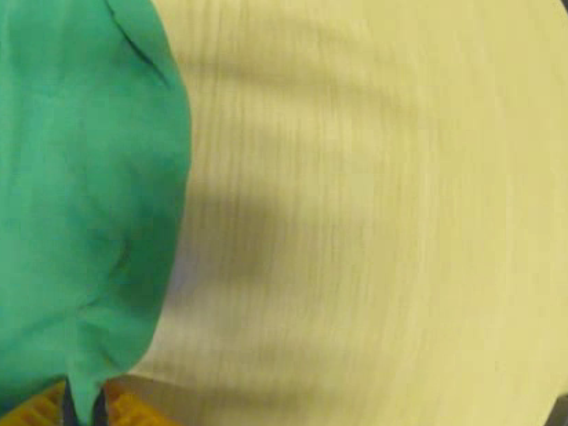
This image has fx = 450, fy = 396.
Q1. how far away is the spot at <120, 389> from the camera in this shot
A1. Approx. 13 cm

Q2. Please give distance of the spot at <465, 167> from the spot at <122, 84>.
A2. Approx. 16 cm

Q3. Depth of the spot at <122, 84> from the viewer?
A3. Approx. 15 cm

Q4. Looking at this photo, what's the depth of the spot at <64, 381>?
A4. Approx. 13 cm

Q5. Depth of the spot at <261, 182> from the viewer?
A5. Approx. 17 cm

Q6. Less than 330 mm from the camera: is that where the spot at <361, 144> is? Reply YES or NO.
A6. YES

